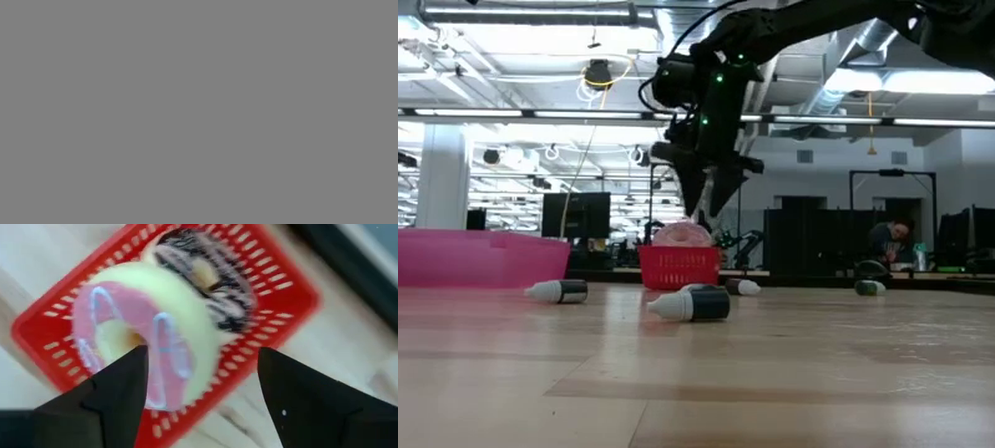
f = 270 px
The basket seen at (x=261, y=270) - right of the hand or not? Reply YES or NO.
YES
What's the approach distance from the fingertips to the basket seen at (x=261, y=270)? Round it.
8 centimetres
